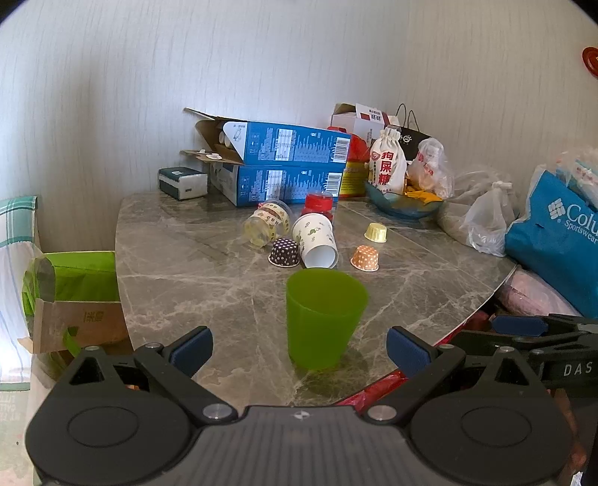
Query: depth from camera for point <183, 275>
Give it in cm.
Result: 37.5 cm
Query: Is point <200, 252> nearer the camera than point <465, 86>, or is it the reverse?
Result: point <200, 252>
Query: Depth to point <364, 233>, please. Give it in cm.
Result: 59.3 cm
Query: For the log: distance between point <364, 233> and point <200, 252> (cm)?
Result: 34.5 cm
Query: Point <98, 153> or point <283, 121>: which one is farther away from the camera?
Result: point <283, 121>
